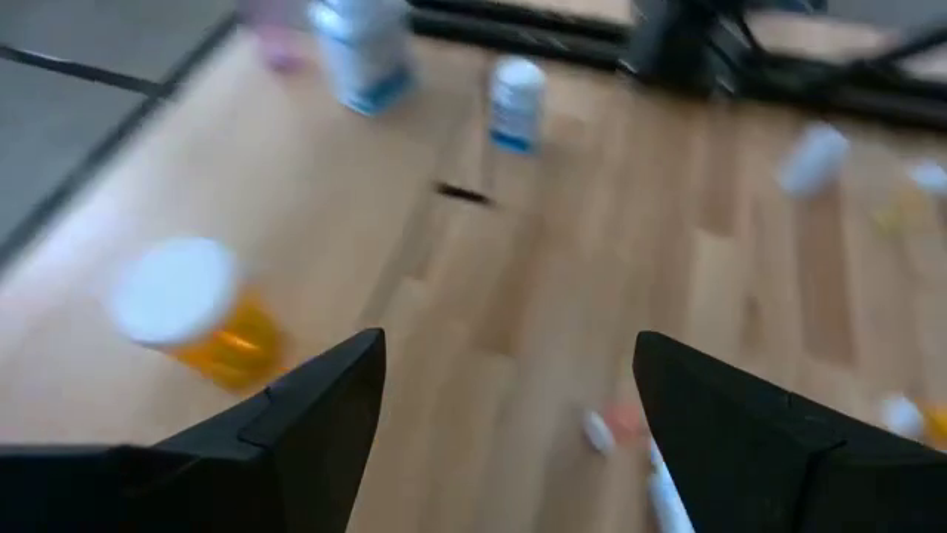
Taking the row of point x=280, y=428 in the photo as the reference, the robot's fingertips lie above it.
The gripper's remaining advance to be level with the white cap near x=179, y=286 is 68mm.
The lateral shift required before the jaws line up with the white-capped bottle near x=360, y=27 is 76mm left.
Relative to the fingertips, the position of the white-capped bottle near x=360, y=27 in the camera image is higher.
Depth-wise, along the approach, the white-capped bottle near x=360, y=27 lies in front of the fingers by 201mm.
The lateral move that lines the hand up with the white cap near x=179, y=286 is 121mm left.
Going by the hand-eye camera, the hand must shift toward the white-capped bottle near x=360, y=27 up.
